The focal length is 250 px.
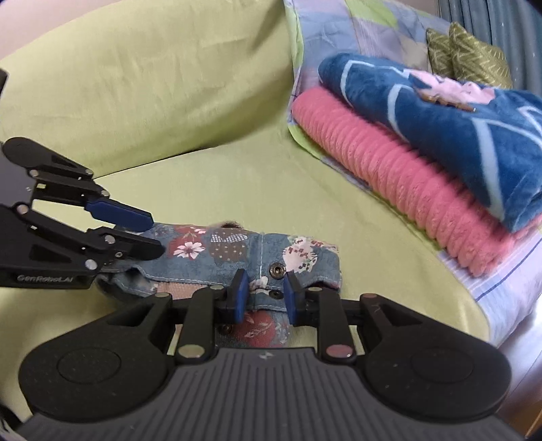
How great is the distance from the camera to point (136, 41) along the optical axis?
0.391 metres

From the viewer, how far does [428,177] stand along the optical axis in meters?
0.223

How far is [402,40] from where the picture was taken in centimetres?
49.0

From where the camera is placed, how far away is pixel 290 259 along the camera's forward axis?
0.553 feet

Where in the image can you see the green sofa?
(236,183)

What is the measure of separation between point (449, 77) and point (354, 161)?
556mm

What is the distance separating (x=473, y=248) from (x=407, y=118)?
15.8 cm

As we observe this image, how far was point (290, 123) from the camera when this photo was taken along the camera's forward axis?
545 mm

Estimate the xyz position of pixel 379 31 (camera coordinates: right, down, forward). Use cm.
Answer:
(29.0, -46.9, 46.1)

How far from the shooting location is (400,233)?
0.266 meters

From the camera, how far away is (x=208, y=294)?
9.3 centimetres

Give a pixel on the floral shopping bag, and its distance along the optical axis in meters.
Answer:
(236, 251), 0.177 meters

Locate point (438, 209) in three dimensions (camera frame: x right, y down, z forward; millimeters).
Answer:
(172, -7, 208)

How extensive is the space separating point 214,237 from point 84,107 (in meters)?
0.507

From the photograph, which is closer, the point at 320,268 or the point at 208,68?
the point at 320,268

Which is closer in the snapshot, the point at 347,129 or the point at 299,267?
the point at 299,267

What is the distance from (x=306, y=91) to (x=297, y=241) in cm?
43.7

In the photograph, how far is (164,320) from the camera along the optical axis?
77mm

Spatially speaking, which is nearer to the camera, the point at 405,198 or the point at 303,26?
the point at 405,198
